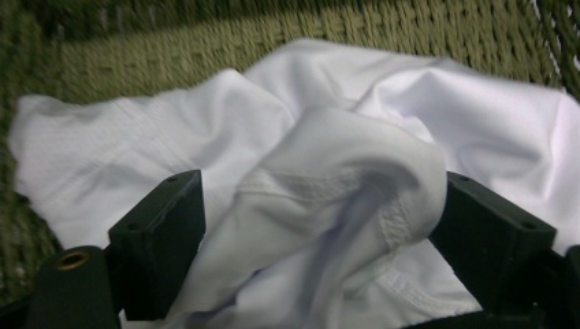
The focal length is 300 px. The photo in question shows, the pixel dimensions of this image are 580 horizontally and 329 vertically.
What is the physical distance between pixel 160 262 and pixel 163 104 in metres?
0.06

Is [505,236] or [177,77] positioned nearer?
[505,236]

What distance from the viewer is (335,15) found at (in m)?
0.16

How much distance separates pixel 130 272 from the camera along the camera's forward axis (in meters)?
0.06

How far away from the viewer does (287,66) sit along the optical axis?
0.394 feet

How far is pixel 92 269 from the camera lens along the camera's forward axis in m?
0.06

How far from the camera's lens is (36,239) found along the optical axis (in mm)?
92

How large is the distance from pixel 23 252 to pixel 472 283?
126 millimetres

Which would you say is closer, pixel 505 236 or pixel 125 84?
pixel 505 236

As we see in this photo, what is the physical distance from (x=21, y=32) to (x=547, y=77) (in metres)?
0.25

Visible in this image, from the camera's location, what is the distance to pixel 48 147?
4.26 inches

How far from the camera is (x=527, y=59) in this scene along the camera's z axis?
160 millimetres

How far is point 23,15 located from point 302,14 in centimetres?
12.3

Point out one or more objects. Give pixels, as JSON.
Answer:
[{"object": "white cloth", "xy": [342, 137]}]

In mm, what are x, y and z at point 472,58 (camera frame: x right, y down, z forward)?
(99, -57, 157)

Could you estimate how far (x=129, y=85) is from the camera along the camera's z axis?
143 mm

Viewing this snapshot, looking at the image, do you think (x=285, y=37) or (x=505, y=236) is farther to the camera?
(x=285, y=37)

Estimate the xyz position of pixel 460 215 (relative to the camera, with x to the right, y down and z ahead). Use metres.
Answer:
(0.045, 0.014, 0.078)
